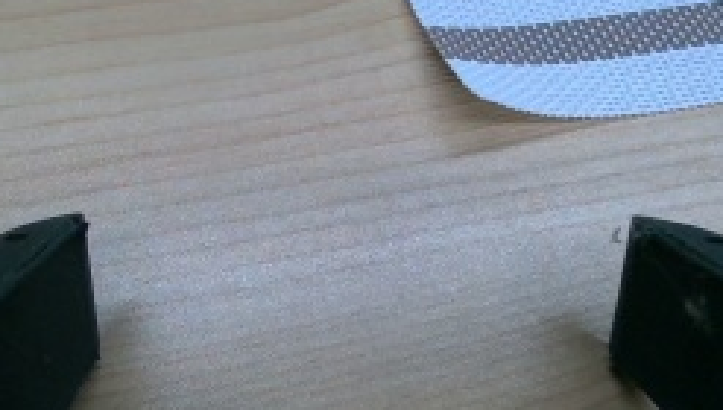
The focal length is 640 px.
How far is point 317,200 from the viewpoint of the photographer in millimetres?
115

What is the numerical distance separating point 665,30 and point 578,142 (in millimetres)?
37

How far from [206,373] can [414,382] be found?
0.107ft

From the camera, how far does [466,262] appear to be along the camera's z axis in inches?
4.39

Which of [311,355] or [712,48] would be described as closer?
[311,355]

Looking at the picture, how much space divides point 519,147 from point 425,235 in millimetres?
27

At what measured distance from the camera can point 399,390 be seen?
10.0 centimetres

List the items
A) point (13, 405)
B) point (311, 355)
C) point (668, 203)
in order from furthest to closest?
point (668, 203) > point (311, 355) > point (13, 405)

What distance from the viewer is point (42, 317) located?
0.235 feet

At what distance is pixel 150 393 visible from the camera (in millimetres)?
95

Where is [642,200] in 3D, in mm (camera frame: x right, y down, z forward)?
(50, -1, 121)

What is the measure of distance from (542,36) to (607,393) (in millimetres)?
73

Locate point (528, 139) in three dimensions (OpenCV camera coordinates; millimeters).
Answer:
(31, -12, 125)

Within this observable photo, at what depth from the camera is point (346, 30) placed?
134 millimetres

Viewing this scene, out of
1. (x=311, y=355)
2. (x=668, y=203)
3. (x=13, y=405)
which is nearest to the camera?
(x=13, y=405)

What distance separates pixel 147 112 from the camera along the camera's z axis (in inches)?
4.72

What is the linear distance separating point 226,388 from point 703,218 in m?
0.09

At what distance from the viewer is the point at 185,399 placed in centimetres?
9.5

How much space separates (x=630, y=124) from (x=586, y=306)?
0.132 ft

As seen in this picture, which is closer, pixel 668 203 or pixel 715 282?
pixel 715 282

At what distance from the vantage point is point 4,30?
127mm

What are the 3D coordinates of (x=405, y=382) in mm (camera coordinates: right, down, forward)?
(7, 28, 100)
